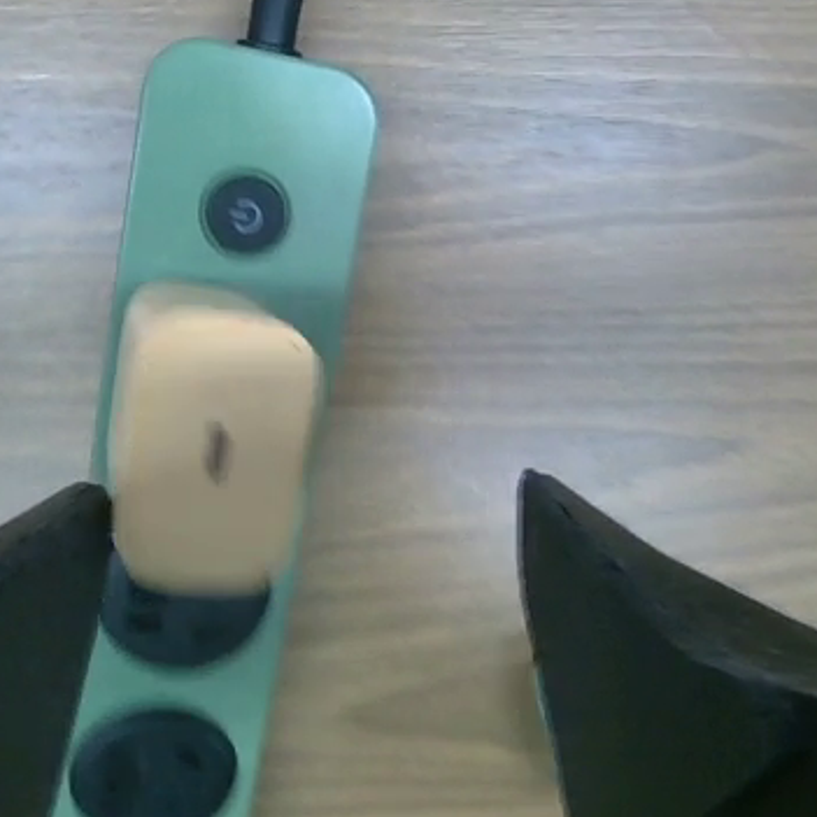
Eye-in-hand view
Input: I'm aiming for the beige plug at pixel (205,441): left or right from here?
Output: Easy: left.
Input: The green power strip at pixel (250,143) sits on which side of the fingers, left or right?
Output: I'd say left.
Input: how much further forward from fingertips to the green power strip at pixel (250,143)
Report lengths in centimetres. Round it.
Output: 7 cm or so.
Input: camera to the beige plug at pixel (205,441) distance pls
Report lengths in centimetres. Round it.
Output: That's 14 cm.
